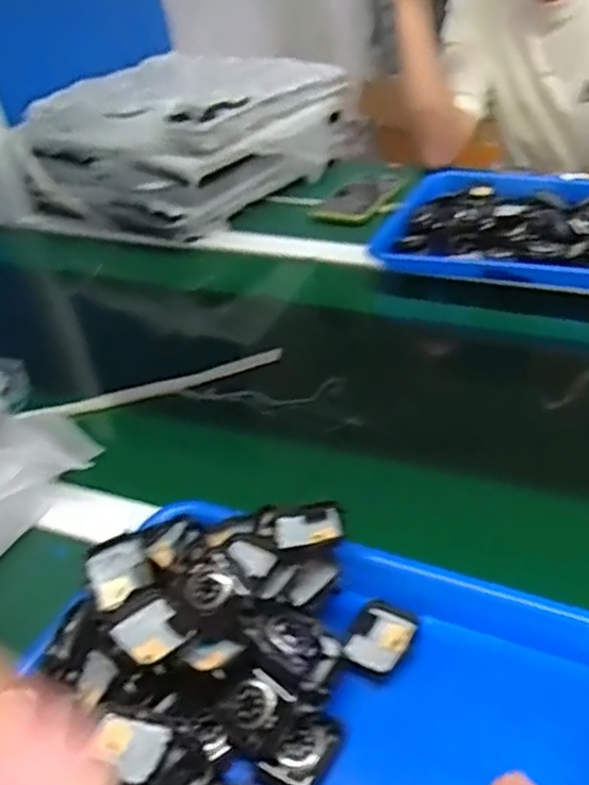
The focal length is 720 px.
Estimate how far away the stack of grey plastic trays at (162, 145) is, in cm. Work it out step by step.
Endpoints: (14, 132), (345, 152)
True span ~ 46.1 cm
Span in pixels = sqrt((345 - 14)**2 + (152 - 132)**2) = 332 px
Distance = focal length * true span / span in pixels = 720 * 46.1 / 332 = 100.0 cm
